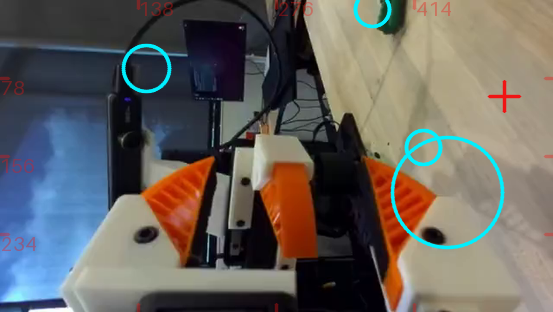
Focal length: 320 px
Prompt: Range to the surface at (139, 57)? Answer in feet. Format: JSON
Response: {"result_ft": 11.5}

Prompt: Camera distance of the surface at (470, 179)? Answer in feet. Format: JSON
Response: {"result_ft": 0.9}

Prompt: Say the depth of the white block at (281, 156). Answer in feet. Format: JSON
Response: {"result_ft": 0.7}

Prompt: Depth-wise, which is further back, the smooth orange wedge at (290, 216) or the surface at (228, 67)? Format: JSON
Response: {"result": "surface at (228, 67)"}

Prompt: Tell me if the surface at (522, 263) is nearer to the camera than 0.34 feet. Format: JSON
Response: {"result": false}

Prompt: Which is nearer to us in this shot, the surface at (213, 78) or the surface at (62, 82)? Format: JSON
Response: {"result": "surface at (213, 78)"}

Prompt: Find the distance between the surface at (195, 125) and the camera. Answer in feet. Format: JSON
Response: {"result_ft": 10.5}

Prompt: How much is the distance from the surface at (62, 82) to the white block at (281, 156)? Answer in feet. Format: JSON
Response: {"result_ft": 12.4}

